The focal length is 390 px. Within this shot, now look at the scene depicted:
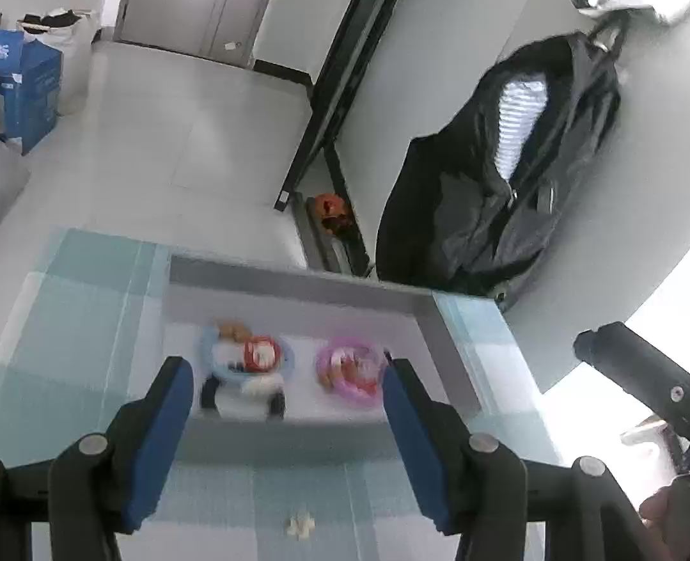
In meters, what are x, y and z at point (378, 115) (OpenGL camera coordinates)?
(0.120, 0.520, -1.173)

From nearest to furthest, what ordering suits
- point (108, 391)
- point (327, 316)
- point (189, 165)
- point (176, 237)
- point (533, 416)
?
point (108, 391), point (327, 316), point (533, 416), point (176, 237), point (189, 165)

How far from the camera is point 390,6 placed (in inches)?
43.59

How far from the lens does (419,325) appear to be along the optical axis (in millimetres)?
281

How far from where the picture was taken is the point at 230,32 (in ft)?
6.143

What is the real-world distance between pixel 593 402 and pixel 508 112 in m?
0.362

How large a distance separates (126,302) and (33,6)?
1.531 metres

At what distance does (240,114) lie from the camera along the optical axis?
5.001 feet

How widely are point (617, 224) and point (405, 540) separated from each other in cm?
42.2

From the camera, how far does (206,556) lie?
14.9cm

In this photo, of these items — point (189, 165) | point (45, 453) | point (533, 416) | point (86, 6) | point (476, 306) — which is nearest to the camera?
point (45, 453)

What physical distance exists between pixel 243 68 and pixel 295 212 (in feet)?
4.823

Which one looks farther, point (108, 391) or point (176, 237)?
point (176, 237)

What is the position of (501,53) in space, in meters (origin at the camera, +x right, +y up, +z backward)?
(0.326, 0.437, -0.640)

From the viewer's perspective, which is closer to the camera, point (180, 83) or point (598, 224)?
point (598, 224)

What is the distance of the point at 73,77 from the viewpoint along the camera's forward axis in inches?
37.56

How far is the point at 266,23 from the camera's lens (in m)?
1.865

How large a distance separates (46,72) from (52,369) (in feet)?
3.576

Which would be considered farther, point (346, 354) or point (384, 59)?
point (384, 59)

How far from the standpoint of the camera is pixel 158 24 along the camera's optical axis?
5.657ft

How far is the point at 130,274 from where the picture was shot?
0.812ft

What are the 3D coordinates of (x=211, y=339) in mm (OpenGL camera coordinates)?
(-81, -37, -232)

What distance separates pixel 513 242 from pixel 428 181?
14.4cm
